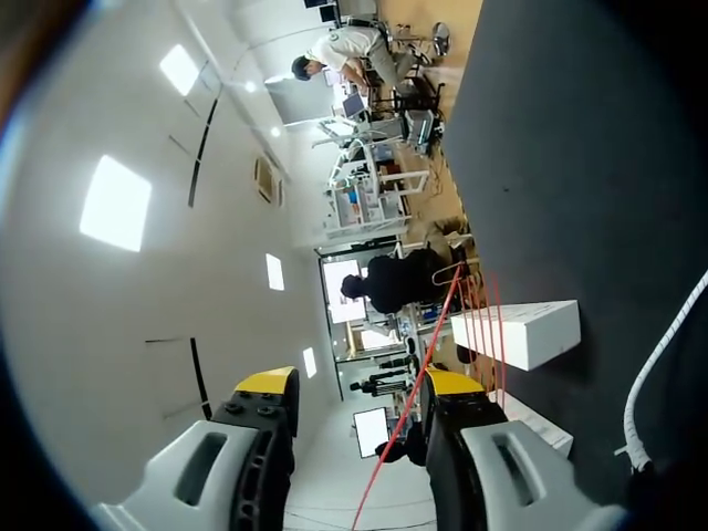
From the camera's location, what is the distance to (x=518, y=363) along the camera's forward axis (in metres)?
0.227

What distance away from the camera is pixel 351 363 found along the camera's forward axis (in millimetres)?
5681

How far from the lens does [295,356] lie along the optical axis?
4006 mm

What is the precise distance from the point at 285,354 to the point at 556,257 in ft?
13.049

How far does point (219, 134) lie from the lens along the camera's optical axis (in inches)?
90.21

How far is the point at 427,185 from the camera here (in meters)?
3.036

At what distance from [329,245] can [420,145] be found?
10.179 feet

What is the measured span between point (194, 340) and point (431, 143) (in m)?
3.277

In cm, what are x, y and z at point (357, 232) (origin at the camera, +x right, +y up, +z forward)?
(-4.1, 81.7, 499.0)

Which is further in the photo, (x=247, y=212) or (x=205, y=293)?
(x=247, y=212)

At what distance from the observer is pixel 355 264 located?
7.658 ft

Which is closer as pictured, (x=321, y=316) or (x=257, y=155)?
(x=257, y=155)

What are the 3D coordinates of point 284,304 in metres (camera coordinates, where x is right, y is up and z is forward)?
(-1.355, -0.615, 4.047)

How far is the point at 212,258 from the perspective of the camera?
2.155 metres

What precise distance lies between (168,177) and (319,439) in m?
4.768

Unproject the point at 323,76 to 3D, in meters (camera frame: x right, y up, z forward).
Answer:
(-0.806, 4.318, 3.817)

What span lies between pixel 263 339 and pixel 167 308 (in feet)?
5.831

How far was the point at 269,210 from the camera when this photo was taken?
3.915 meters

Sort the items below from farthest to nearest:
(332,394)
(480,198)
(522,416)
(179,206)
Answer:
(332,394)
(179,206)
(480,198)
(522,416)

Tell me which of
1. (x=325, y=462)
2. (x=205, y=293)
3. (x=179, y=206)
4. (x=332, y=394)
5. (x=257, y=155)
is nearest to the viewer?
(x=179, y=206)

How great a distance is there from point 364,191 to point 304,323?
3.097 meters

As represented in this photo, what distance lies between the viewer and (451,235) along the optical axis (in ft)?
6.631

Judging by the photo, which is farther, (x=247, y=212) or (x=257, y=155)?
(x=257, y=155)
